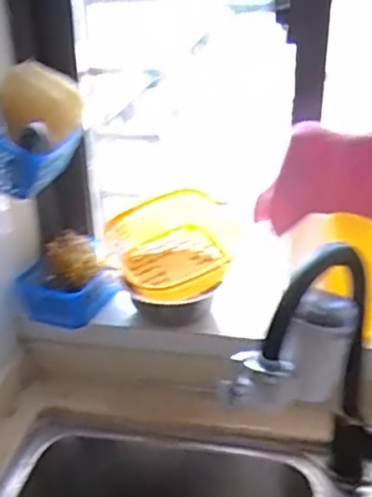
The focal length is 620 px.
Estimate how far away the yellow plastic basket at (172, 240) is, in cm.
92.7
